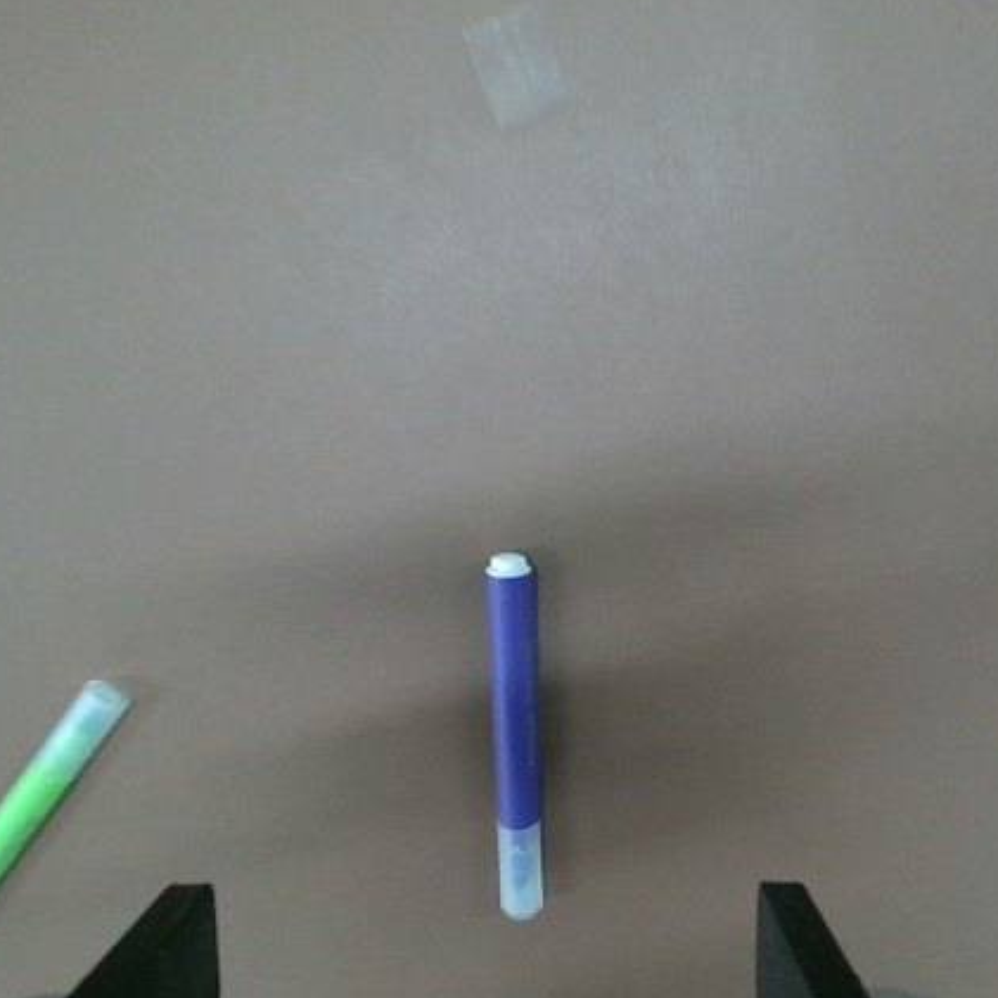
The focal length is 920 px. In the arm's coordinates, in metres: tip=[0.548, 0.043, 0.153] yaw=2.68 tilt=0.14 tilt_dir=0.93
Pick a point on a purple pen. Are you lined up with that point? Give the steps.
Purple pen: at (508, 572)
Spot straight below the gripper: (522, 664)
Offset right in the picture ~ -0.004 m
Offset up in the picture ~ 0.030 m
Picture right, in the arm's axes = (cos(yaw), sin(yaw)) = (cos(2.68), sin(2.68)) = (-0.895, 0.445)
Picture up, in the arm's axes = (-sin(yaw), cos(yaw)) = (-0.445, -0.895)
Move = offset right * picture right + offset up * picture up = -0.004 * (-0.895, 0.445) + 0.030 * (-0.445, -0.895) = (-0.010, -0.029) m
New position = tip + move = (0.548, 0.043) + (-0.010, -0.029) = (0.538, 0.014) m
Distance to move = sqrt((-0.010)**2 + (-0.029)**2) = 0.031 m
Lined up (within 0.02 m)? 0.031 >= 0.02, so no
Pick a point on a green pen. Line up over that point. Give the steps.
Green pen: at (98, 707)
Spot straight below the gripper: (522, 664)
Offset right in the picture ~ -0.141 m
Offset up in the picture ~ -0.015 m
Picture right, in the arm's axes = (cos(yaw), sin(yaw)) = (cos(2.68), sin(2.68)) = (-0.895, 0.445)
Picture up, in the arm's axes = (-sin(yaw), cos(yaw)) = (-0.445, -0.895)
Move = offset right * picture right + offset up * picture up = -0.141 * (-0.895, 0.445) + (-0.015) * (-0.445, -0.895) = (0.133, -0.049) m
New position = tip + move = (0.548, 0.043) + (0.133, -0.049) = (0.681, -0.006) m
Distance to move = sqrt(0.133**2 + (-0.049)**2) = 0.142 m
Already lined up (within 0.02 m)? 0.142 >= 0.02, so no
